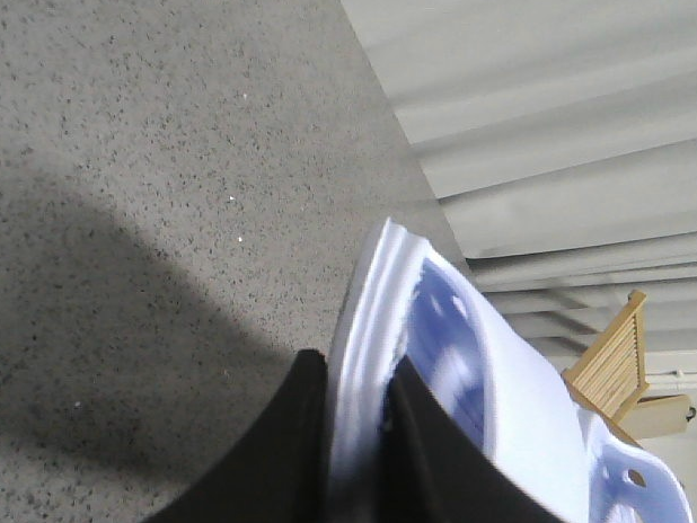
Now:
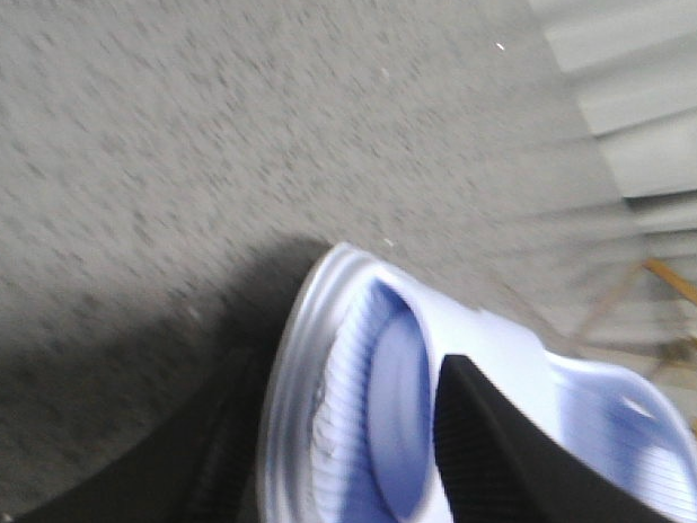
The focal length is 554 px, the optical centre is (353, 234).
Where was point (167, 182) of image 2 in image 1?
[85, 107]
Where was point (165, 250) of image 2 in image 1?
[78, 143]
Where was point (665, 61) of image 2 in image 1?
[483, 143]
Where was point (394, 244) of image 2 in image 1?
[238, 202]
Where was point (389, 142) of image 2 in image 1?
[243, 137]
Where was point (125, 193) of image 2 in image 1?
[60, 104]
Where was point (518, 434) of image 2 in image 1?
on the gripper
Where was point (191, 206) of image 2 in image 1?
[97, 126]
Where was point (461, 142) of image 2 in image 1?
[304, 158]
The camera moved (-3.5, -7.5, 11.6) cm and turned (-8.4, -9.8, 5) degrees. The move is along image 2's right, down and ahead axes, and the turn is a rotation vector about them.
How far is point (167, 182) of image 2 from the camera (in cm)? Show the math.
Same point in image 1: (85, 107)
Lens distortion: small
Corrected for the turn = (85, 107) rotated by (8.4, 9.8, -5) degrees = (173, 49)
Disparity in y = 49 - 182 = -133 px
Pixels from centre = 49 - 234 = -185 px
Depth = (focal length * move down - pixels from centre * move ahead) / disparity = (554 * (-7.5) - (-185) * 11.6) / (-133) = (-4155 - (-2146)) / (-133) = -2009 / (-133) = 15.1 cm
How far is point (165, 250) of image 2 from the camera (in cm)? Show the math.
Same point in image 1: (78, 143)
Lens distortion: small
Corrected for the turn = (78, 143) rotated by (8.4, 9.8, -5) degrees = (172, 86)
Disparity in y = 86 - 250 = -164 px
Pixels from centre = 86 - 234 = -148 px
Depth = (focal length * move down - pixels from centre * move ahead) / disparity = (554 * (-7.5) - (-148) * 11.6) / (-164) = (-4155 - (-1716.8)) / (-164) = -2438.2 / (-164) = 14.9 cm
